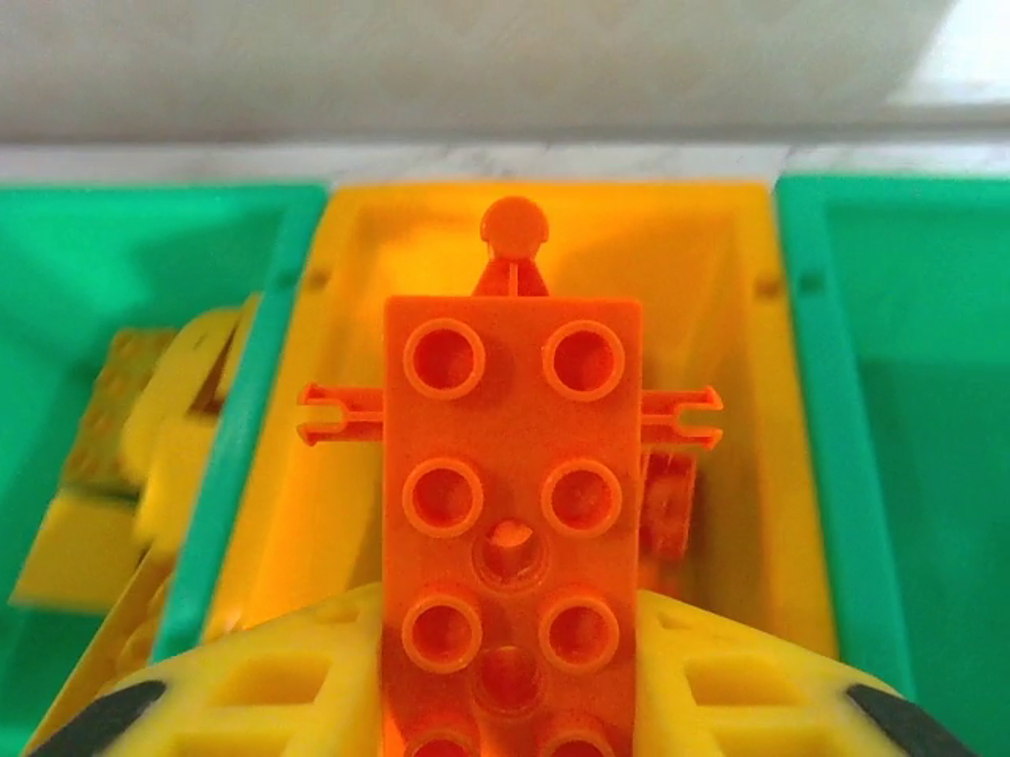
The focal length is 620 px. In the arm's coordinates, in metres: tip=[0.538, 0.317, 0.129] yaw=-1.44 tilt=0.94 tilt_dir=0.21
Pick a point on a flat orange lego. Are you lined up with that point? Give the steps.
Flat orange lego: at (513, 473)
Spot straight below the gripper: (508, 623)
Error right in the image ≈ 0.004 m
Error up in the image ≈ 0.014 m
Image right, in the arm's axes = (cos(yaw), sin(yaw)) = (cos(-1.44), sin(-1.44)) = (0.130, -0.991)
Image up, in the arm's axes = (-sin(yaw), cos(yaw)) = (0.991, 0.130)
Move = error right * image right + error up * image up = 0.004 * (0.130, -0.991) + 0.014 * (0.991, 0.130) = (0.014, -0.002) m
New position = tip + move = (0.538, 0.317) + (0.014, -0.002) = (0.552, 0.315) m
Length of the move = sqrt(0.014^2 + (-0.002)^2) = 0.014 m
Lined up (within 0.02 m)? 0.014 < 0.02, so yes
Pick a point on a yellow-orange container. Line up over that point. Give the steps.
Yellow-orange container: at (718, 284)
Spot straight below the gripper: (508, 623)
Error right in the image ≈ 0.053 m
Error up in the image ≈ 0.094 m
Image right, in the arm's axes = (cos(yaw), sin(yaw)) = (cos(-1.44), sin(-1.44)) = (0.130, -0.991)
Image up, in the arm's axes = (-sin(yaw), cos(yaw)) = (0.991, 0.130)
Move = error right * image right + error up * image up = 0.053 * (0.130, -0.991) + 0.094 * (0.991, 0.130) = (0.100, -0.040) m
New position = tip + move = (0.538, 0.317) + (0.100, -0.040) = (0.638, 0.277) m
Length of the move = sqrt(0.100^2 + (-0.040)^2) = 0.108 m
Lined up to begin with (within 0.02 m)? 0.108 >= 0.02, so no
